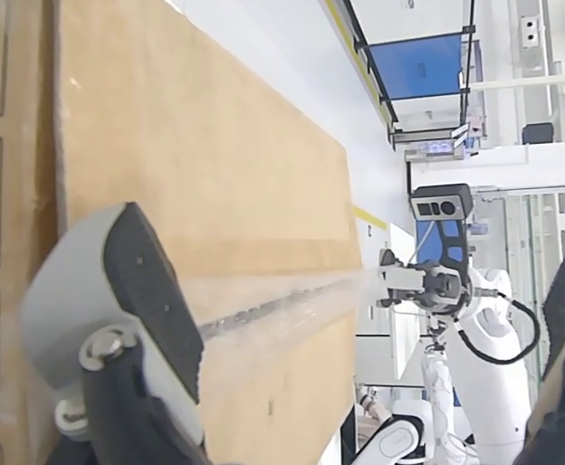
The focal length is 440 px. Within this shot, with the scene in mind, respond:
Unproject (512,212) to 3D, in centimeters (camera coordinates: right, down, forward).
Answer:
(357.2, -31.2, 629.1)

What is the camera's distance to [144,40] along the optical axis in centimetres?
14.7

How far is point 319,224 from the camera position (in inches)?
12.01

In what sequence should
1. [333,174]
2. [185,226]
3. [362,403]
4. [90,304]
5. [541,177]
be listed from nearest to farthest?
[90,304], [185,226], [333,174], [362,403], [541,177]

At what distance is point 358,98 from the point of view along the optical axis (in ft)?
13.47

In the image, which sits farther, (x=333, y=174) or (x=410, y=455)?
(x=410, y=455)

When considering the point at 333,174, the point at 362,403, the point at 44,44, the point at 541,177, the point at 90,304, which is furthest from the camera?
the point at 541,177

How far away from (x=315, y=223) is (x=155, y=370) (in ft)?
0.72

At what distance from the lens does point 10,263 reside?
11.5cm

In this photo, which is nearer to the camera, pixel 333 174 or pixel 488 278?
pixel 333 174

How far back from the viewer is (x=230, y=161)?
19.7 centimetres

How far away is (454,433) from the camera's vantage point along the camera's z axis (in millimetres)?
1638

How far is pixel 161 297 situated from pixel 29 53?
70mm

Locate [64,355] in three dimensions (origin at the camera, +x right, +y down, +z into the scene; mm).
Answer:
(-41, 23, 89)

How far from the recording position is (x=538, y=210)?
608.7 cm

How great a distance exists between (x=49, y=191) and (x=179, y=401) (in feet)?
0.21

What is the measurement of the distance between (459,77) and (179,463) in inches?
197.63

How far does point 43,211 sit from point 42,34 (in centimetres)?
4.5

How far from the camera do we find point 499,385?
50.2cm

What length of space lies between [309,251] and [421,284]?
219mm

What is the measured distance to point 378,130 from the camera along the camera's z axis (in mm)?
5056

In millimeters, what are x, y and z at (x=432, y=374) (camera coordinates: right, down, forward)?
(621, 598, 1741)

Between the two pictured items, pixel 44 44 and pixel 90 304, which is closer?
pixel 90 304
